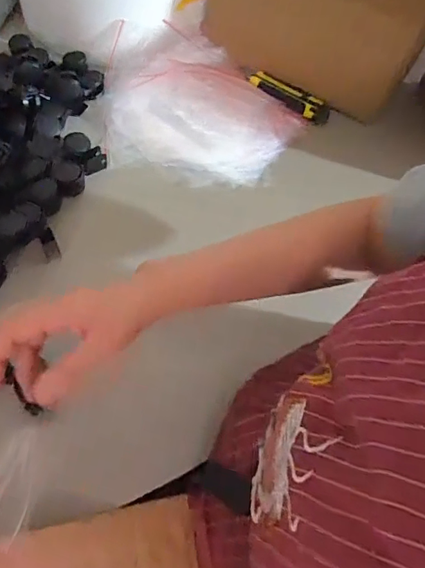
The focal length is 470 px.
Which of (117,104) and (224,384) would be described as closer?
(224,384)

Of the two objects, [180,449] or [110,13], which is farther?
[110,13]

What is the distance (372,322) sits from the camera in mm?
301

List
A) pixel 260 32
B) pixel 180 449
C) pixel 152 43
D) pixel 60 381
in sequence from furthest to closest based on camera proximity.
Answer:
pixel 152 43, pixel 260 32, pixel 180 449, pixel 60 381

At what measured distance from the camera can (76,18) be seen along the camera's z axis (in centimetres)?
67.4

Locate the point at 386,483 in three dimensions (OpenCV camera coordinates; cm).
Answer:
(6.9, 8.0, 24.4)

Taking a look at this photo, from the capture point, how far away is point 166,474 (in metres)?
0.516

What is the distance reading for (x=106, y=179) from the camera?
64.9cm

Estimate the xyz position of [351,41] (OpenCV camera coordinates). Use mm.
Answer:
(192, -350, 664)

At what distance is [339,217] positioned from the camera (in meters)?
0.466

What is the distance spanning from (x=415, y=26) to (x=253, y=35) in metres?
0.206

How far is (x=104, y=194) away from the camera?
0.636 m

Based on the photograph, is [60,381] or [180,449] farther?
[180,449]

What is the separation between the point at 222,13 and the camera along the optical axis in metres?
0.619

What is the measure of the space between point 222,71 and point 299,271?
450 mm

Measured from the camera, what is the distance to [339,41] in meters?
0.664

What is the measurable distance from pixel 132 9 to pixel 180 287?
514mm

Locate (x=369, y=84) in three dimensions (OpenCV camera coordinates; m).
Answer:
(0.229, -0.310, 0.727)

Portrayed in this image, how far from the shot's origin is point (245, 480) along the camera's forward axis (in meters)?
0.404

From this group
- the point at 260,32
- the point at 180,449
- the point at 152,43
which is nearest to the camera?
the point at 180,449

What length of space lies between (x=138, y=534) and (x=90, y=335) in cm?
21.8

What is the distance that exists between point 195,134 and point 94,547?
1.684 ft

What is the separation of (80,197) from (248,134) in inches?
10.71
